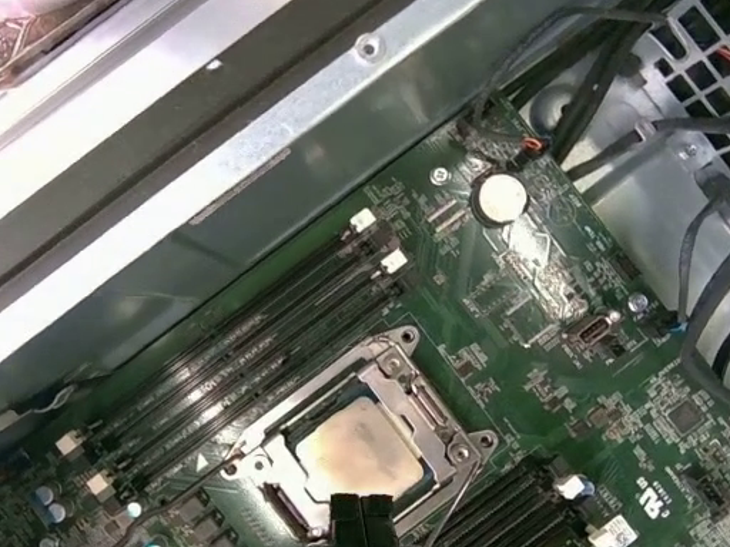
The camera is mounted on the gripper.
Operator: How far does the camera sit from the point at <596, 385>?
a. 0.246 meters b. 0.488 meters
Robot: a. 0.246 meters
Operator: what is distance of the point at <551, 127> to the camera
a. 0.170 meters b. 0.266 meters c. 0.109 meters
Robot: b. 0.266 meters
Operator: Tell me how far into the scene the point at <337, 261> sits, measured from the camera.
a. 0.239 meters b. 0.145 meters c. 0.395 meters
Robot: a. 0.239 meters
Operator: how far away is the point at <180, 382> from the camera in this shot
a. 0.233 meters b. 0.107 meters
Robot: a. 0.233 meters
Operator: The point at <280, 419> — depth?
a. 0.234 meters b. 0.460 meters c. 1.779 meters d. 0.905 meters
Robot: a. 0.234 meters
Operator: Determine whether the point at <610, 297> is located at a distance greater than 0.15 meters from the camera.
a. No b. Yes
Robot: b. Yes
Operator: Taking 0.4 meters as the threshold, is the point at <365, 187> beyond it from the camera?
a. Yes b. No
Robot: b. No
